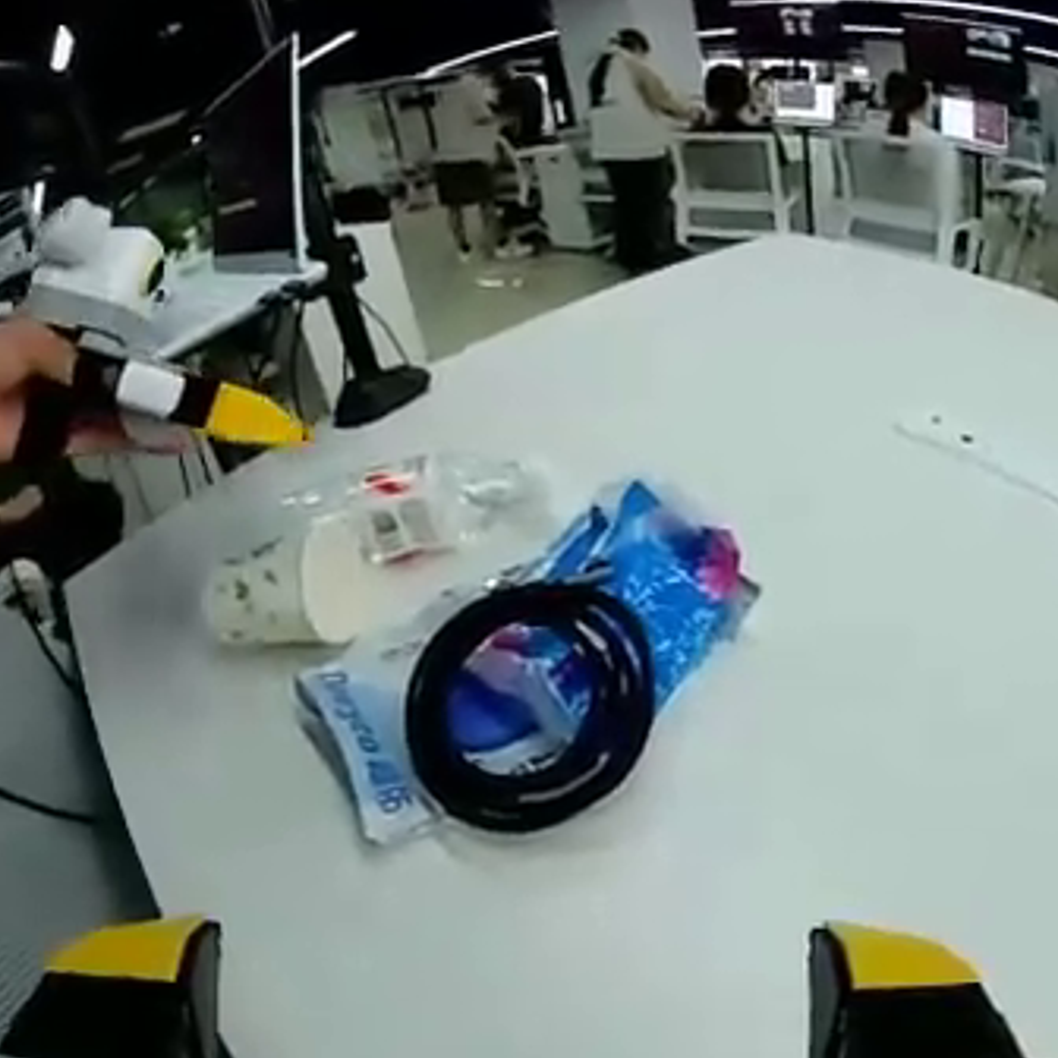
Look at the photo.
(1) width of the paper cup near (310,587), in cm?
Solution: 6.3 cm.
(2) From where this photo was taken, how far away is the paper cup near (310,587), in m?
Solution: 0.344 m.
